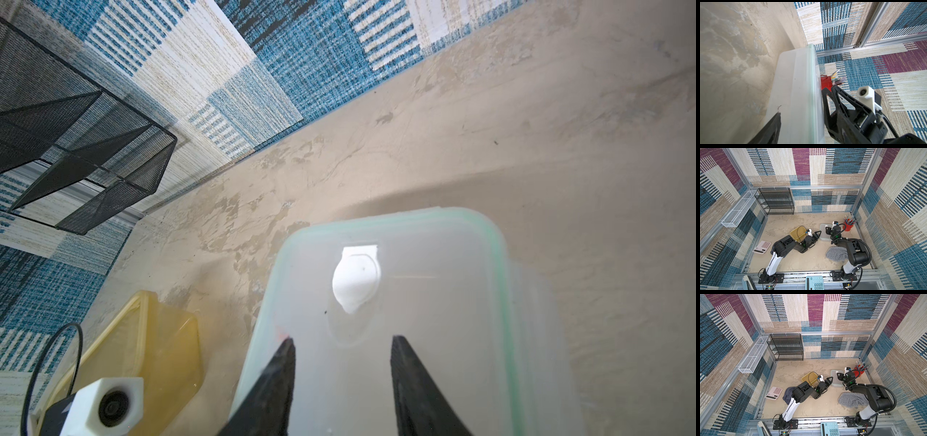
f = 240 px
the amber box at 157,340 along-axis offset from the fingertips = 102 mm
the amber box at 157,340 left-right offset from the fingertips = 188 mm left
